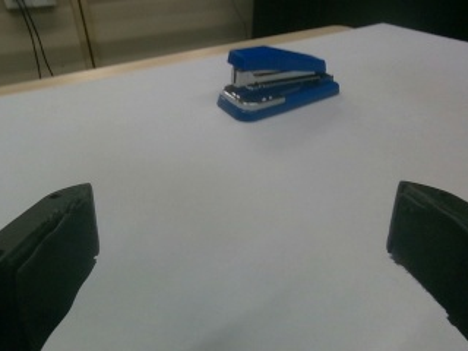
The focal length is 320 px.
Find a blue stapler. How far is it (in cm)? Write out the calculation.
Position in the image: (282, 81)
Edges: (278, 48), (278, 113)
Apparent span = 113 - 48 = 65 px
Actual span ≈ 6.1 cm
Depth = focal length × actual span / apparent span = 320 × 6.1 / 65 = 30.0 cm
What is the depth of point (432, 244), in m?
0.077
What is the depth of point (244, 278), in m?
0.169
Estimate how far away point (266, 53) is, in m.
0.294
